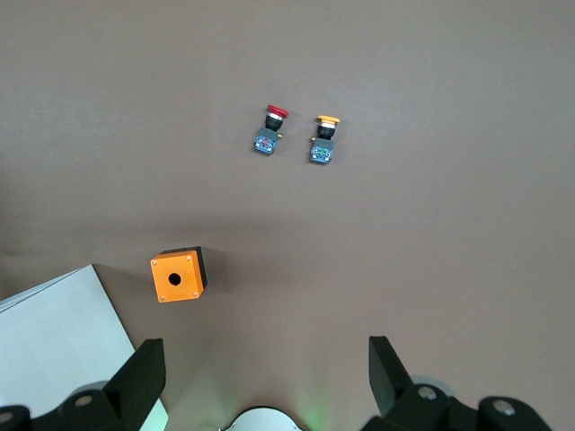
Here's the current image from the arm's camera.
- the surface at column 475, row 357 depth (from camera): 672 mm
- camera range to the surface at column 209, row 206: 629 mm
- the surface at column 282, row 233 distance from lens: 636 mm
- measured depth of the surface at column 274, row 178: 619 mm
- distance the surface at column 275, row 294 to the surface at column 475, row 357: 411 mm
- the surface at column 274, row 178 to the surface at column 282, row 233 straight line: 100 mm
- the surface at column 525, row 175 → the surface at column 209, row 206 length: 566 mm
